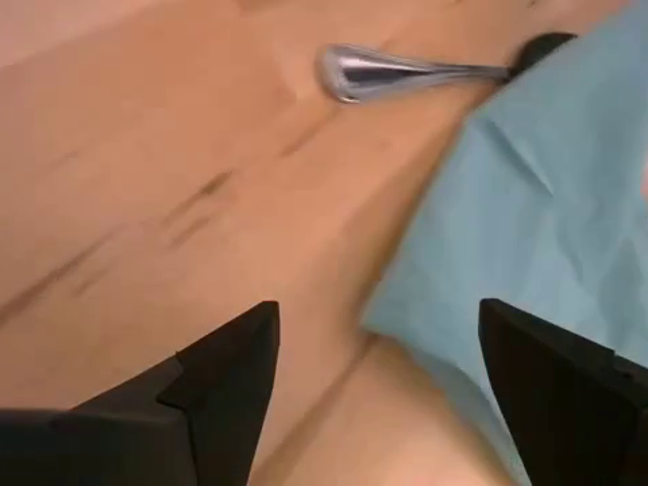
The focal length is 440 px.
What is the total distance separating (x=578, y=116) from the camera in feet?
0.740

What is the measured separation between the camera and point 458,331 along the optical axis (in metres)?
0.180

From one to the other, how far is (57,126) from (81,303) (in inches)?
1.77

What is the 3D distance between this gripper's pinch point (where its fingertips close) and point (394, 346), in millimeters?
70

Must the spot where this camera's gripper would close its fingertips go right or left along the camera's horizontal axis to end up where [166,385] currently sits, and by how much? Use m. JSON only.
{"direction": "left", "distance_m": 0.037}

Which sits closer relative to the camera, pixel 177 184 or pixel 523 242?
pixel 177 184

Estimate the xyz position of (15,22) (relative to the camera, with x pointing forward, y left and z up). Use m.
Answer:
(0.108, 0.074, 0.053)

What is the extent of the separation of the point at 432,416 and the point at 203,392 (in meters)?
0.147

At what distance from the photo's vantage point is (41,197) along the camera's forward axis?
10.9 centimetres

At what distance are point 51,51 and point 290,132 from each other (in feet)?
0.230

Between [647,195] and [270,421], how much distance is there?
0.354 metres

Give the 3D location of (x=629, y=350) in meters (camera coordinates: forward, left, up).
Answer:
(0.258, -0.188, -0.066)

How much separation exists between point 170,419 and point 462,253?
15.6cm

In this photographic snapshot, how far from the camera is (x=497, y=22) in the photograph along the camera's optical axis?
0.227 meters

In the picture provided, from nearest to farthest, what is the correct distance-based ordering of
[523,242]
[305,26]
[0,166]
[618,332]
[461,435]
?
[0,166]
[305,26]
[461,435]
[523,242]
[618,332]

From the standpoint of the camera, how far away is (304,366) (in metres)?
0.150

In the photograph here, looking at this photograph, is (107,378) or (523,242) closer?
(107,378)

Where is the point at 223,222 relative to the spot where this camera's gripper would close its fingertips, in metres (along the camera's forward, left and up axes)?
(0.027, 0.045, 0.027)

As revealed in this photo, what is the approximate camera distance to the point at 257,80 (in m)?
0.145

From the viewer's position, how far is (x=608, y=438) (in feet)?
0.201

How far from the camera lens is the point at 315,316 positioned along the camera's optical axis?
0.153 m

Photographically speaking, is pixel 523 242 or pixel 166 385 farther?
pixel 523 242

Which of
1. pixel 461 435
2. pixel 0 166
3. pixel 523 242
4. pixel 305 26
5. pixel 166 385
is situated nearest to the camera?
pixel 166 385

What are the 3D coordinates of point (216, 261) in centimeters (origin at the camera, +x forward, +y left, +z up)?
(13.4, 3.2, -0.6)

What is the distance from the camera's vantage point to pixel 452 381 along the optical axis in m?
0.186

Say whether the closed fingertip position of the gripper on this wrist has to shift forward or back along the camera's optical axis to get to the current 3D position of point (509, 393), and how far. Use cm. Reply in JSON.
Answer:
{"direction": "back", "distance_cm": 1.9}

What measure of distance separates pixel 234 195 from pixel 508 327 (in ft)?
0.290
